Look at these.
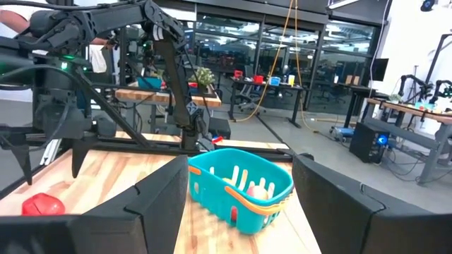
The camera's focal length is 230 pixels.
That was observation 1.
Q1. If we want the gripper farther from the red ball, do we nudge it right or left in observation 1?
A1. right

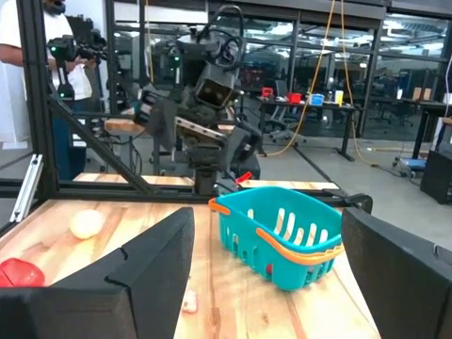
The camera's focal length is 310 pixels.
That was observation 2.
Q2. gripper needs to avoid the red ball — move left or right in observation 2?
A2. right

